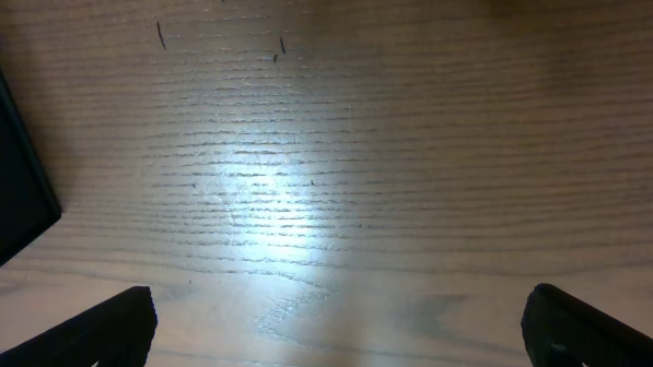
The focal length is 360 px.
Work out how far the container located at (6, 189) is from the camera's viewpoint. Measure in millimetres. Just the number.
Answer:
160
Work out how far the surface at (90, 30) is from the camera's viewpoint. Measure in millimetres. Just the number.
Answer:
149
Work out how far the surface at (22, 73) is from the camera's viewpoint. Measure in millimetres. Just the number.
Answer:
159
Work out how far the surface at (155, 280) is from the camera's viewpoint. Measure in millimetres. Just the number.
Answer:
212
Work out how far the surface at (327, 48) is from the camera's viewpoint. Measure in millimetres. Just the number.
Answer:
148
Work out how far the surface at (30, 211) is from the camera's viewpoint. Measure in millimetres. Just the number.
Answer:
171
